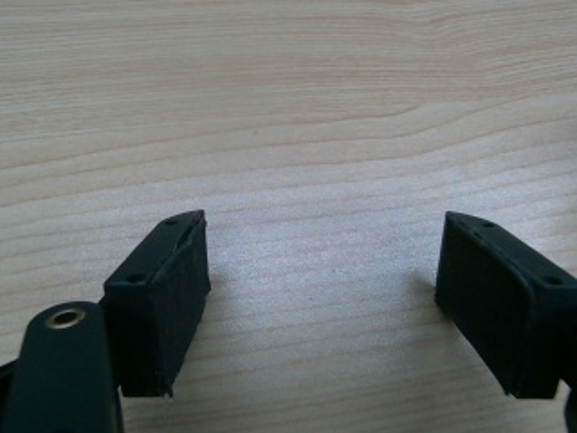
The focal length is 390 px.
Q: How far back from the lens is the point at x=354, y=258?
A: About 11.4 cm
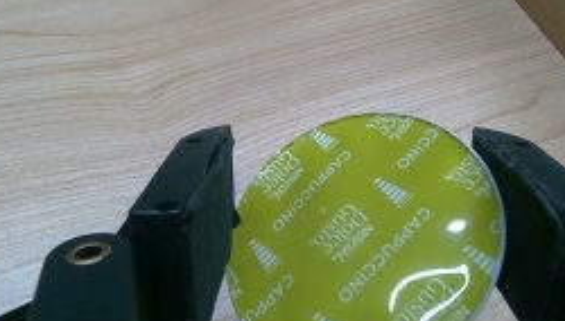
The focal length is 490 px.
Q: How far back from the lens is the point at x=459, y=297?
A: About 7.3 cm
